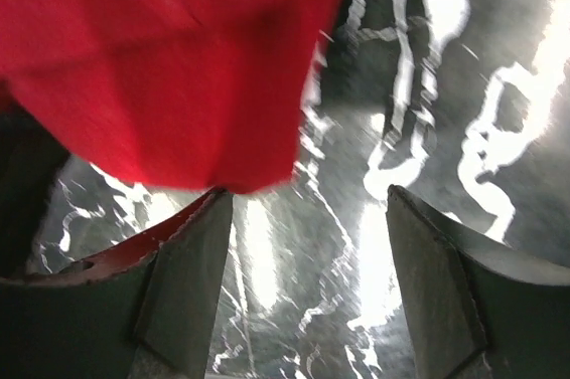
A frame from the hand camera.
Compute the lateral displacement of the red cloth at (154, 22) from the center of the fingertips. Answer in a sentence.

In the left-right direction, the red cloth at (154, 22) is displaced from the claw by 0.041 metres to the left.

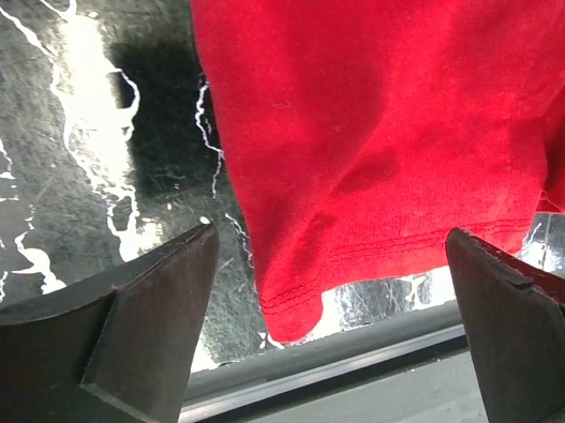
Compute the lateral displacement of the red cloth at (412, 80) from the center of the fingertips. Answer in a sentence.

In the left-right direction, the red cloth at (412, 80) is displaced from the claw by 0.029 metres to the right.

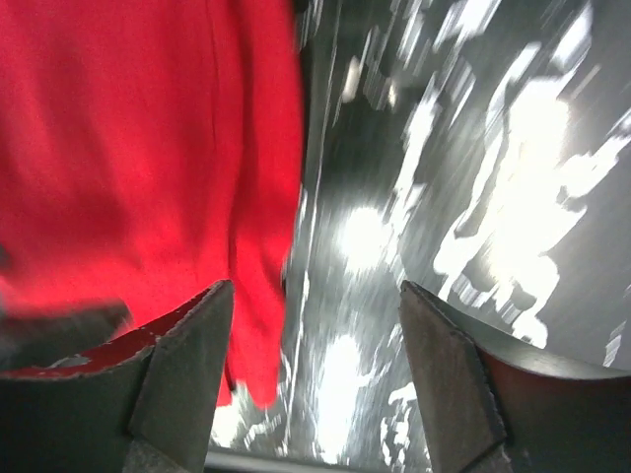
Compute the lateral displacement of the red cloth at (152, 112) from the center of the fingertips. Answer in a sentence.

In the left-right direction, the red cloth at (152, 112) is displaced from the claw by 0.073 metres to the left.

